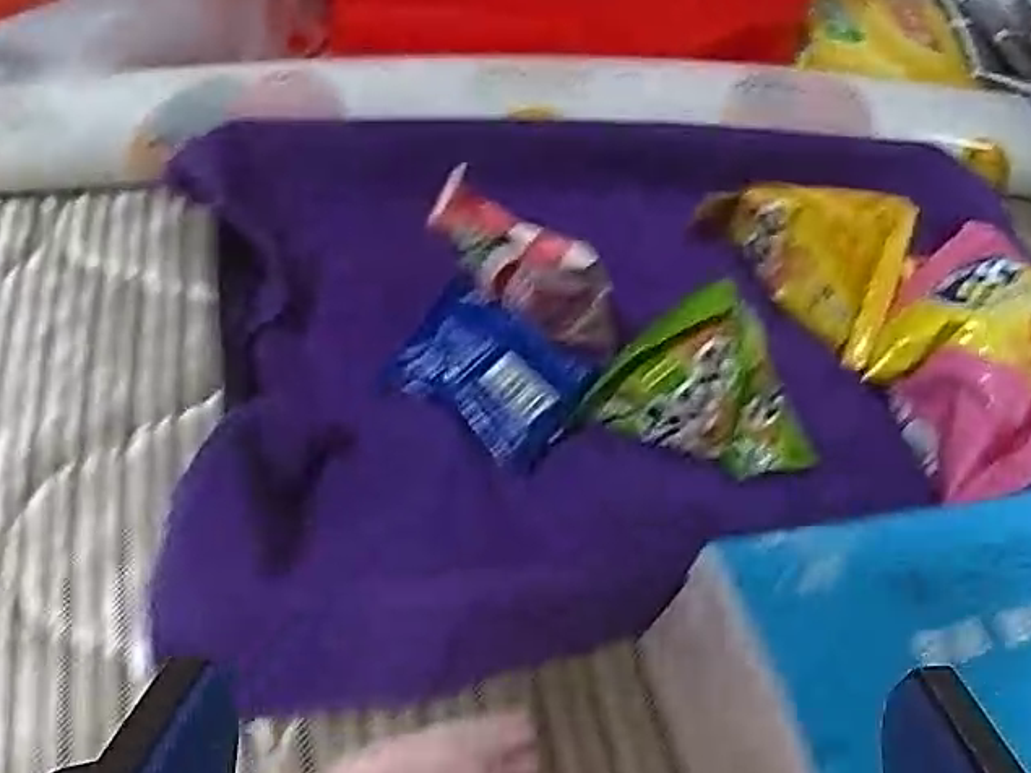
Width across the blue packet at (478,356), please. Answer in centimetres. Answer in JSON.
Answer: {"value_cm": 3.7}
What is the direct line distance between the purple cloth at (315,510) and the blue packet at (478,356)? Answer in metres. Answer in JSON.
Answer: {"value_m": 0.071}
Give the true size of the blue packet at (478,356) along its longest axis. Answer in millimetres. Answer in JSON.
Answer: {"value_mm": 58}
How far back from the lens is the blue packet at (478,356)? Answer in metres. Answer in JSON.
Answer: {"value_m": 0.310}
